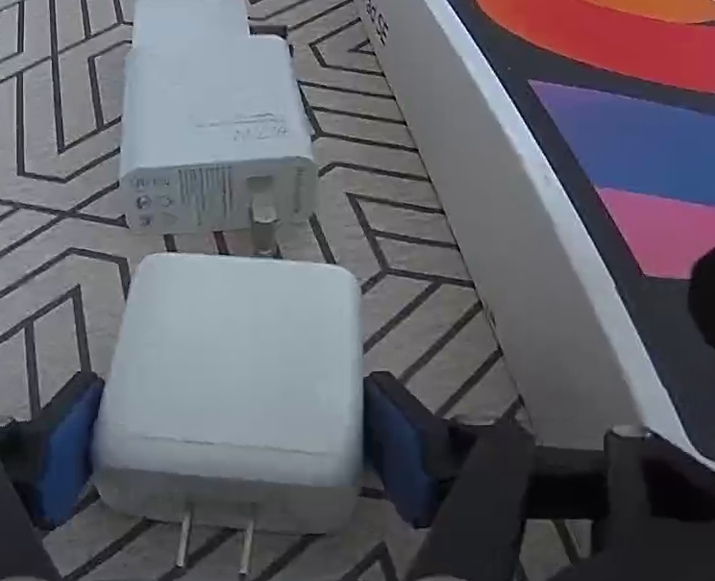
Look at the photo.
By what amount is the spot at pixel [308, 253] deeper than the white charger at pixel [234, 370] (cm)?
6.8cm
Is it the spot at pixel [304, 395] or the Redmi Pad SE box at pixel [643, 163] that's closer to the camera?
the spot at pixel [304, 395]
Compute the depth of the spot at pixel [298, 571] in camera coordinates. Measure in cm.
14.6cm
From where this photo was taken, how far away is the spot at pixel [431, 250] (cm)?
20.6cm
how far away is the spot at pixel [133, 102] from the camera in this shot
Measure in cm.
19.4cm
In this picture, how far from the camera is the spot at pixel [549, 129] (cm)?
18.2cm
